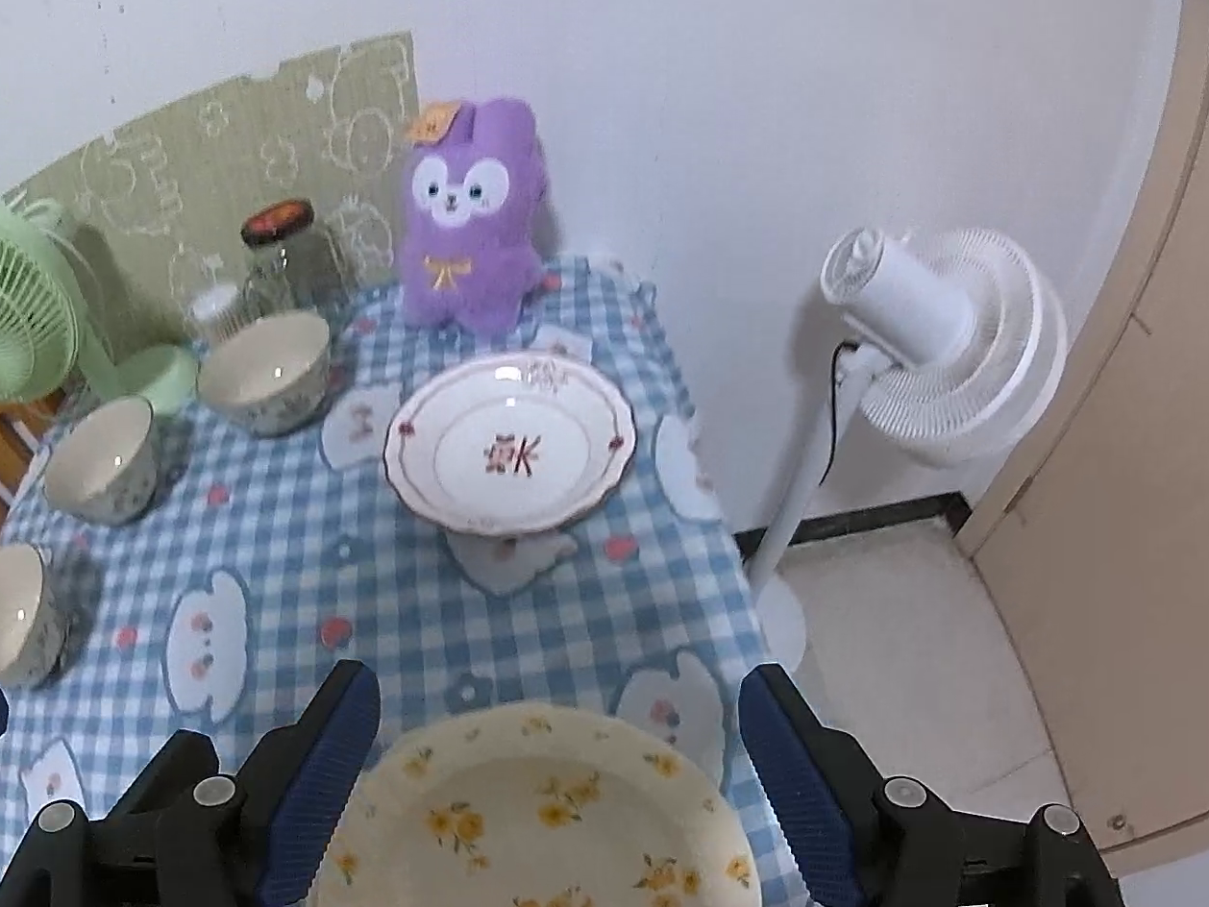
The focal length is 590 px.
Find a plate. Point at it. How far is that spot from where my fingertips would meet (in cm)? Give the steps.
Where the fingertips would meet: pixel (563, 680), depth ≈ 12.9 cm
Plate: pixel (505, 445), depth ≈ 44.0 cm
Ahead = object depth − fingertip depth = 44.0 − 12.9 = 31.1 cm
Right of the fingertips ≈ -4.0 cm
Down from the fingertips ≈ -9.1 cm
Distance = √(ahead² + right² + down²) = √(31.1² + (-4.0)² + (-9.1)²) = 32.6 cm
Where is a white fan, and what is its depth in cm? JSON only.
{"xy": [954, 367], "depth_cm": 50.2}
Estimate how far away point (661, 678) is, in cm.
33.0
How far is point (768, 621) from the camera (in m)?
1.089
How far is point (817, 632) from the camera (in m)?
1.110
